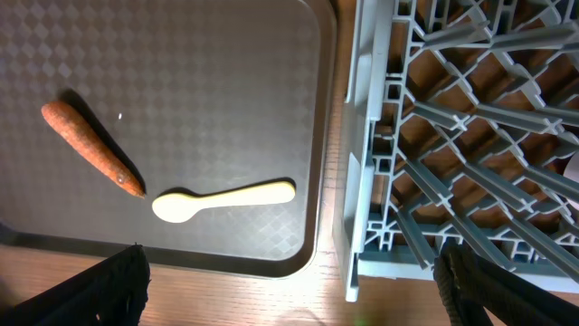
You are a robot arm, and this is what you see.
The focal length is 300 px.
(1) Can you tell whether the carrot seen at (63,118) is broader than 44 millimetres? (yes/no)
Solution: No.
